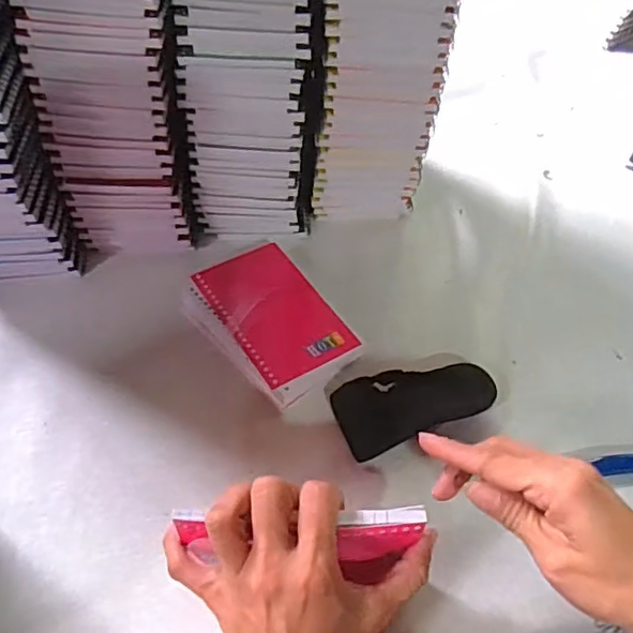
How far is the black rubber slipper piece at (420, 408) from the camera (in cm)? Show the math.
Edges: (342, 434), (487, 371)
True size ≈ 11.8 cm
Size in the image = √((487 - 342)² + (434 - 371)²) = 158 px
Focal length ≈ 600 px
Depth = focal length · true size / size in the image = 600 · 11.8 / 158 = 44.8 cm
